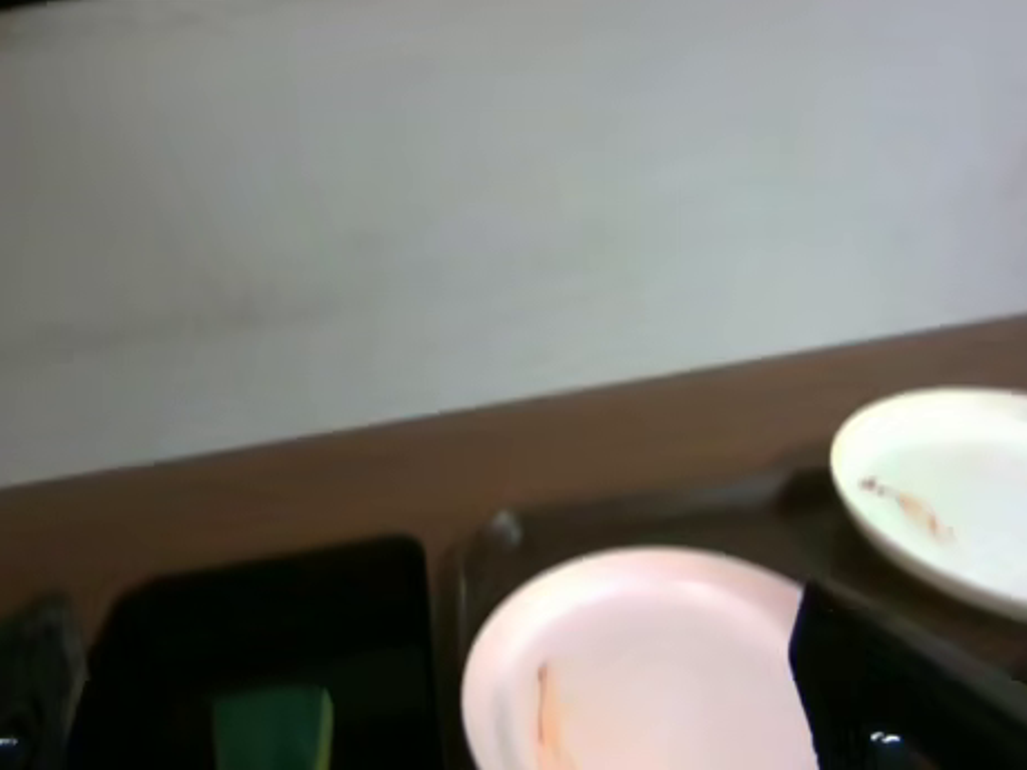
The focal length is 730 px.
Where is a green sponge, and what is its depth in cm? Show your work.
Location: (273, 722)
Opposite edges: (213, 727), (331, 727)
Apparent size = 331 - 213 = 118 px
Physical size: about 5.5 cm
Distance from the camera = focal length * physical size / apparent size = 730 * 5.5 / 118 = 34.0 cm
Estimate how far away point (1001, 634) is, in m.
0.34
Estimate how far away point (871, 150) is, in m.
0.59
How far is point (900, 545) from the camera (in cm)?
38.2
